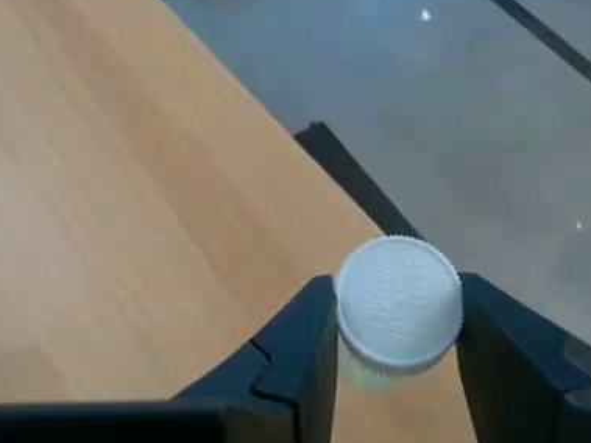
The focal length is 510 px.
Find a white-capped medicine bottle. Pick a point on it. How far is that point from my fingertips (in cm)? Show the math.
Where the fingertips would meet: at (398, 295), depth ≈ 10.9 cm
White-capped medicine bottle: at (396, 303), depth ≈ 10.2 cm
Ahead = object depth - fingertip depth = 10.2 - 10.9 = -0.7 cm
Right of the fingertips ≈ -0.1 cm
Down from the fingertips ≈ 0.0 cm
Total distance = √(ahead² + right² + down²) = √((-0.7)² + (-0.1)² + 0.0²) = 0.7 cm
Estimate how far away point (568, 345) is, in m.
0.07
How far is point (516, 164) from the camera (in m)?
1.45
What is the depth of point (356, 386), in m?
0.17
